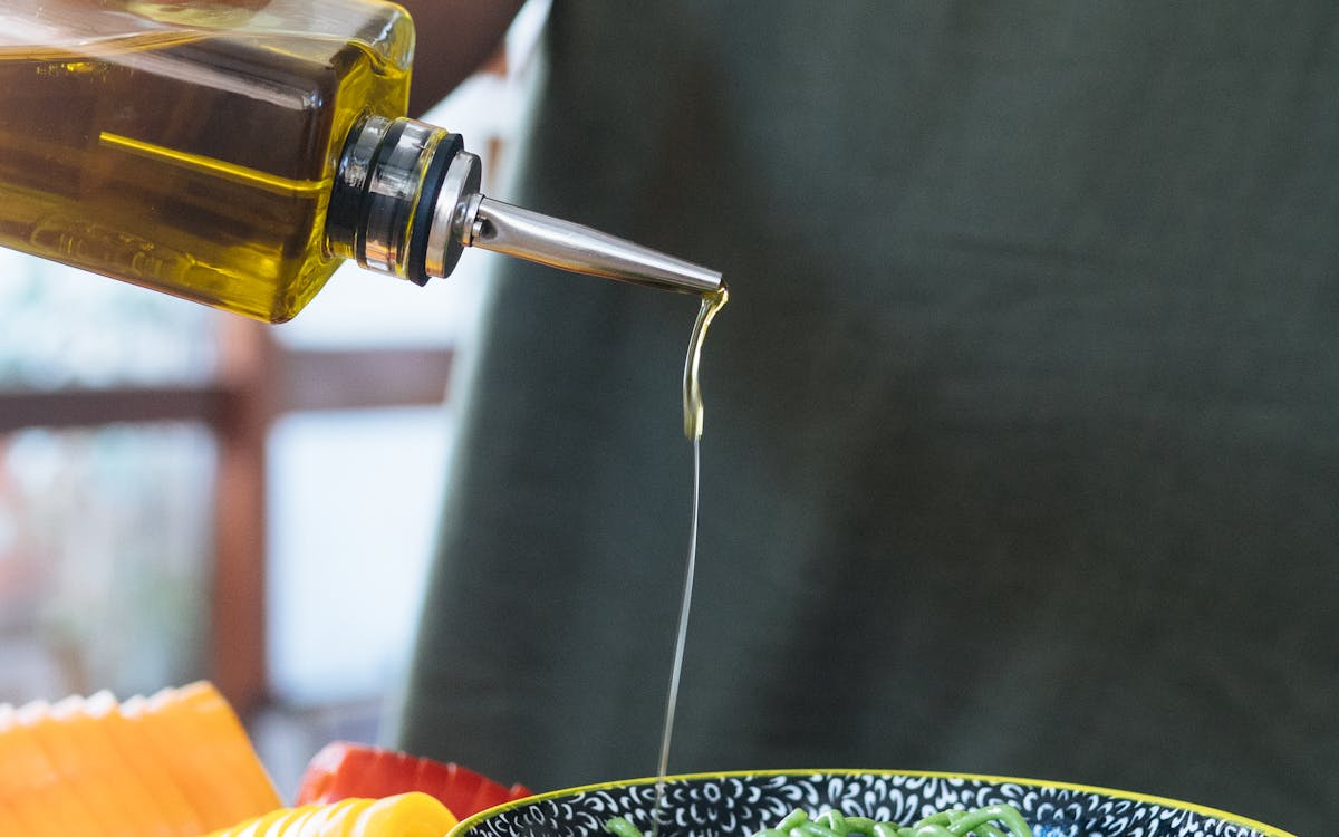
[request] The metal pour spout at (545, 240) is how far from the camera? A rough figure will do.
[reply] 45 cm.
